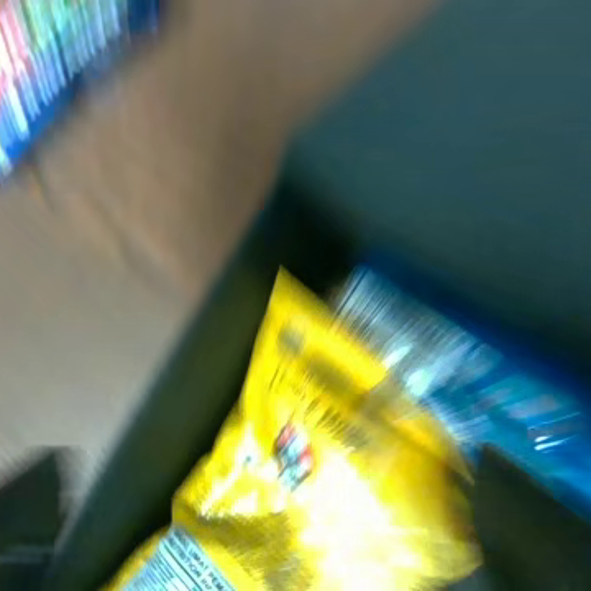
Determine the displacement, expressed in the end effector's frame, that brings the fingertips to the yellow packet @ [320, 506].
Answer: Right 1.9 centimetres, down 5.8 centimetres, forward 5.1 centimetres.
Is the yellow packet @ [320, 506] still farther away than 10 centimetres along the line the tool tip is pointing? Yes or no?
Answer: No.
